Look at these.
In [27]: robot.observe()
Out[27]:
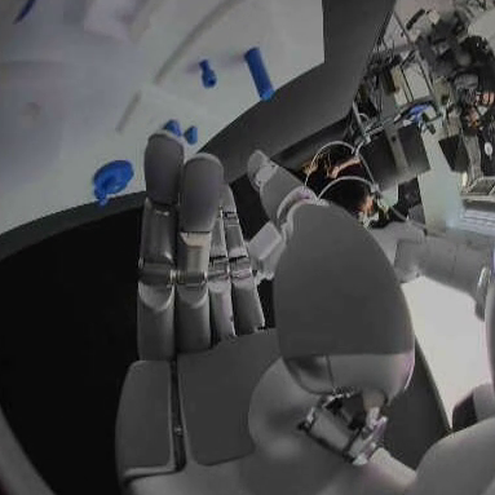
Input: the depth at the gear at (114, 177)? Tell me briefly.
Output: Depth: 20.4cm.
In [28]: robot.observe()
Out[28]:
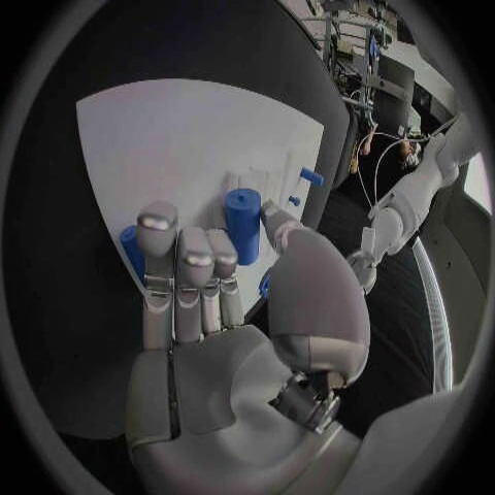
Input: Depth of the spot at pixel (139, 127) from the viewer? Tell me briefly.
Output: Maybe 6.1cm.
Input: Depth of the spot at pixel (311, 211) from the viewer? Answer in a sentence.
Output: It's about 45.6cm away.
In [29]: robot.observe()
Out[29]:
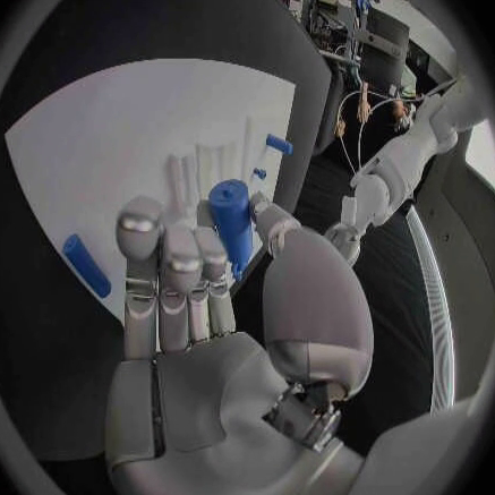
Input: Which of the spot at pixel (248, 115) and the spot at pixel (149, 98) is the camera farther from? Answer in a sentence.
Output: The spot at pixel (248, 115) sits farther back.
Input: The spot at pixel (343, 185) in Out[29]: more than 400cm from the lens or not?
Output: no
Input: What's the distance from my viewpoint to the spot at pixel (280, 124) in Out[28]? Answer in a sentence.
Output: The depth is 15.4cm.
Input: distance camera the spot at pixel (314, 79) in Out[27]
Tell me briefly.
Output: Roughly 23.3cm from the viewpoint.
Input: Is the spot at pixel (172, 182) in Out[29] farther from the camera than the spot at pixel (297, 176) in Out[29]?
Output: no
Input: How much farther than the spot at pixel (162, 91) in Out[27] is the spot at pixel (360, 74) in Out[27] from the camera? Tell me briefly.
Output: 10.3cm behind.
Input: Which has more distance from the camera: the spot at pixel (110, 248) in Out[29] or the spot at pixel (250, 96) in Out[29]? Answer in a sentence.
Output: The spot at pixel (250, 96) in Out[29] lies farther out.
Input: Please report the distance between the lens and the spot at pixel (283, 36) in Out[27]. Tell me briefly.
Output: Maybe 12.6cm.
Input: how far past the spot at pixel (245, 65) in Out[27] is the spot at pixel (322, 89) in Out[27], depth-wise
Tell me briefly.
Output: 12.3cm, approximately.
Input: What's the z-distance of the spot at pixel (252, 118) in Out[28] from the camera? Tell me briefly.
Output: Roughly 12.2cm from the viewpoint.
